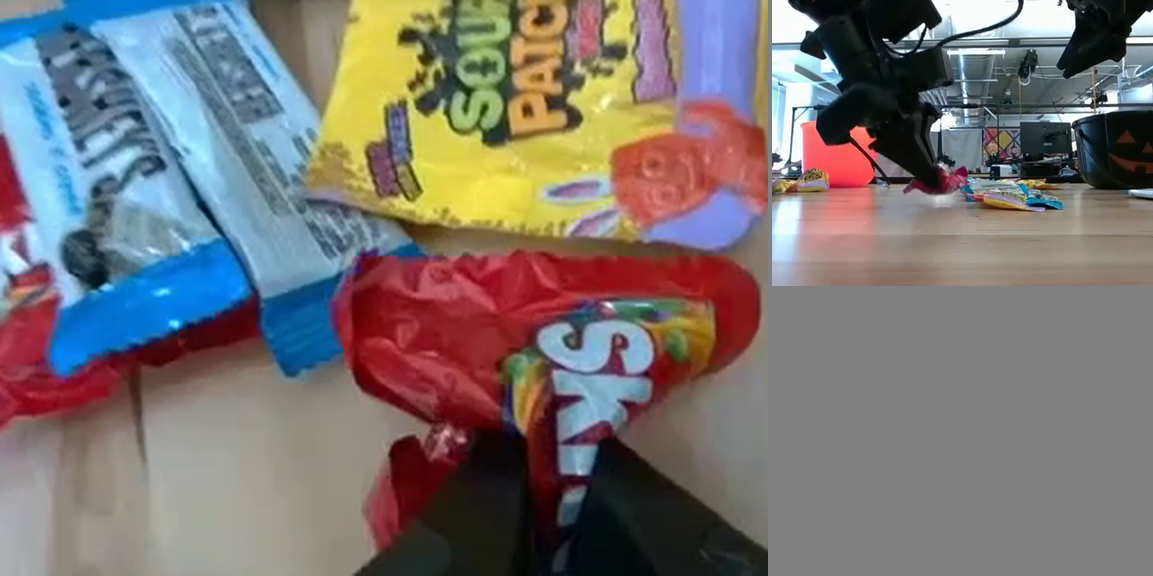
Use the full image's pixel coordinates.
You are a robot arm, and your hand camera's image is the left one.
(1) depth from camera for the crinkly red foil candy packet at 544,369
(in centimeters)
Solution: 9 cm
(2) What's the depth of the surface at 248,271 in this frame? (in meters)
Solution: 0.13 m
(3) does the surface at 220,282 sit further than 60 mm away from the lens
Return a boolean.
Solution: true
